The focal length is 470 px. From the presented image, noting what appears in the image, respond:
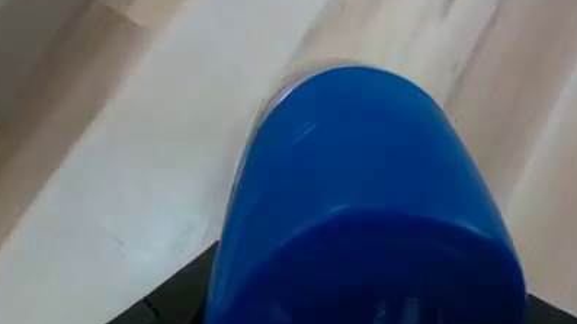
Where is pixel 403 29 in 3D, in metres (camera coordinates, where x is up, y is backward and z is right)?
(0.047, -0.171, 0.041)

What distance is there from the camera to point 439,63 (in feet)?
0.553

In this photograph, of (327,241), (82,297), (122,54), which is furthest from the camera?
(122,54)

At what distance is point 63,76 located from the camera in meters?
0.158

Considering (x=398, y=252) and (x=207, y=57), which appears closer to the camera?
(x=398, y=252)

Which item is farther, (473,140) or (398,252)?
(473,140)

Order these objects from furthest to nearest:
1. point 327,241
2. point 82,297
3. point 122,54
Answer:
1. point 122,54
2. point 82,297
3. point 327,241

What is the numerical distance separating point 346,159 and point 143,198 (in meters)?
0.100

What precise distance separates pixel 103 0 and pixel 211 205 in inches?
3.27

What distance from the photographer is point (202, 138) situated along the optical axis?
15.6cm

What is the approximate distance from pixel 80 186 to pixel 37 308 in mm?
40

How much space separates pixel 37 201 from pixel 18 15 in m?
0.067

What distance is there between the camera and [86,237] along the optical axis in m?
0.146

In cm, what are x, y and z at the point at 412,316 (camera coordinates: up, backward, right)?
(-2.0, -6.1, 1.6)

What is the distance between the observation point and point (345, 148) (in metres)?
0.070

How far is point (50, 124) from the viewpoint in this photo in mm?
154

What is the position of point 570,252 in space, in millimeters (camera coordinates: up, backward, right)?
(-30, -155, 92)

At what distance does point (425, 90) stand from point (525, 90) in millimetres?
36

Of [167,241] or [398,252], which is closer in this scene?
[398,252]

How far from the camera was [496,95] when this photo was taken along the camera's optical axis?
16.7 cm

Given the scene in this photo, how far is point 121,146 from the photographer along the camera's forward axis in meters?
0.154

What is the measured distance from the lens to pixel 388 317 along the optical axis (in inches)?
2.38
